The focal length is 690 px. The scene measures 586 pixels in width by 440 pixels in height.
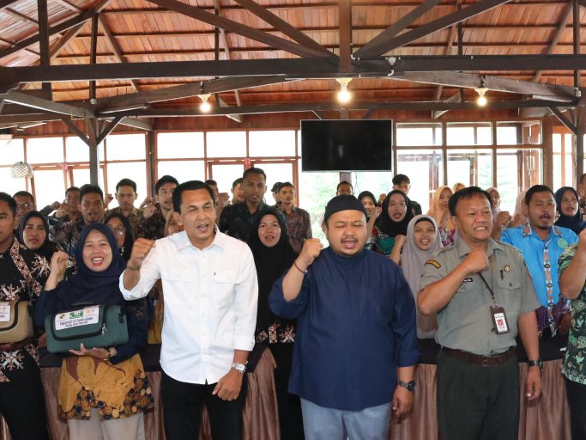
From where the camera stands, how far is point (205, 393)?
2781 mm

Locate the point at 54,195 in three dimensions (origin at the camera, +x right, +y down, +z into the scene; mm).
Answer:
(-5152, -521, 15347)

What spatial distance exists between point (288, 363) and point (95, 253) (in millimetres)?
1291

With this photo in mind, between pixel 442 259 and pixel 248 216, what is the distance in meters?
2.27

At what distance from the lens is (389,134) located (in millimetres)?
10709

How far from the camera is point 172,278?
2.74 meters

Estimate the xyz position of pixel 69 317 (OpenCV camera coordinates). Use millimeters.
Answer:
(-880, 387, 2784)

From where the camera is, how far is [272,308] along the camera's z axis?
2.59 m

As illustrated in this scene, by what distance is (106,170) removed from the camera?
15.3 m

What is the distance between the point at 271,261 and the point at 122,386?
112 centimetres

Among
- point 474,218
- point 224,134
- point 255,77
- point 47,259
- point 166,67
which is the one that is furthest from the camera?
point 224,134

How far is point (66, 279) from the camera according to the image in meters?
3.03

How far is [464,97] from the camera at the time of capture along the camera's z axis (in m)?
13.3

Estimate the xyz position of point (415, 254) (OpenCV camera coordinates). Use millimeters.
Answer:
(722, 205, 4006)

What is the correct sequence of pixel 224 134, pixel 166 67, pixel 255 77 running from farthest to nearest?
pixel 224 134, pixel 255 77, pixel 166 67

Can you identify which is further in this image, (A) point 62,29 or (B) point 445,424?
(A) point 62,29

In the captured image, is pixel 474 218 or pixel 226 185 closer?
pixel 474 218

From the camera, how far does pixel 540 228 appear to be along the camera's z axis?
355 cm

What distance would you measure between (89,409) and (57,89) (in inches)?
442

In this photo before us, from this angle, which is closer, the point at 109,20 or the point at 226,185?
the point at 109,20

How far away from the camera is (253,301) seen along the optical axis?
2.78 m

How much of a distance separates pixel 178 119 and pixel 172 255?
12.6m

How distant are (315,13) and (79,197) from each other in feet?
18.6
